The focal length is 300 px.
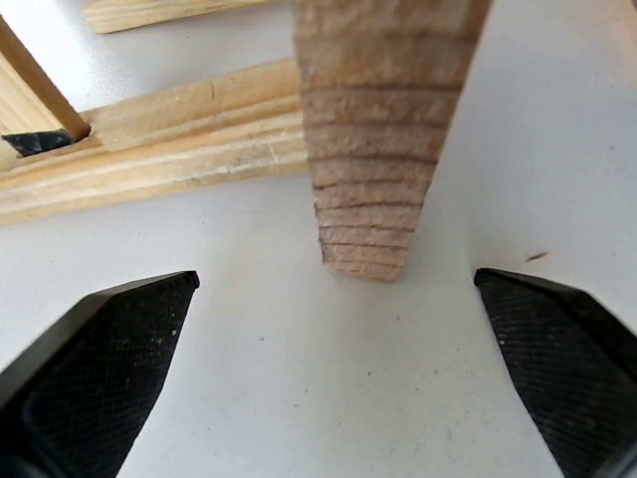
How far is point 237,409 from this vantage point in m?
0.091

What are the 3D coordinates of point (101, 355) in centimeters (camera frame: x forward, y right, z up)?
(6.0, -4.5, -1.9)

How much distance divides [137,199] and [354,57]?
11.7 cm

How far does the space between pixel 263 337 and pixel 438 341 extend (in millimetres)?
56

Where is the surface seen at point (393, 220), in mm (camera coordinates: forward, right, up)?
(78, 17, 10)

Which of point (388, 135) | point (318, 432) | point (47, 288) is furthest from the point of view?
point (47, 288)

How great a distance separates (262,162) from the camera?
11.9 cm

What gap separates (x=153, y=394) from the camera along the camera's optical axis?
7.6 cm

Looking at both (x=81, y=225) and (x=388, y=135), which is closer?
(x=388, y=135)

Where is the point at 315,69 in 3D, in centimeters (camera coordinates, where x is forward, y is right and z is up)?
(5.6, -0.2, 3.5)

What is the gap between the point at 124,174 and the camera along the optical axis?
122mm

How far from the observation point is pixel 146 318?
74 millimetres

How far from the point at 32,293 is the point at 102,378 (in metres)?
0.091

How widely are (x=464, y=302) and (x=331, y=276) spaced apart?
0.144ft

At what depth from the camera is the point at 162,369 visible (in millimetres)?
79

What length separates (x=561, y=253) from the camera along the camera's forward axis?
9.7 cm

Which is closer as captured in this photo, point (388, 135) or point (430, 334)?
point (388, 135)

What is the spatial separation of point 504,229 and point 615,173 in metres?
0.049

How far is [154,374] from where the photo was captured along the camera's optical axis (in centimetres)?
7.6

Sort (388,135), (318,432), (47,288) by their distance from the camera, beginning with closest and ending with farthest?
(388,135) < (318,432) < (47,288)

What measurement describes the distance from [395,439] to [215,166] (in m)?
0.113

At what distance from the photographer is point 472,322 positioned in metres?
0.094

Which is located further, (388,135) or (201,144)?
(201,144)
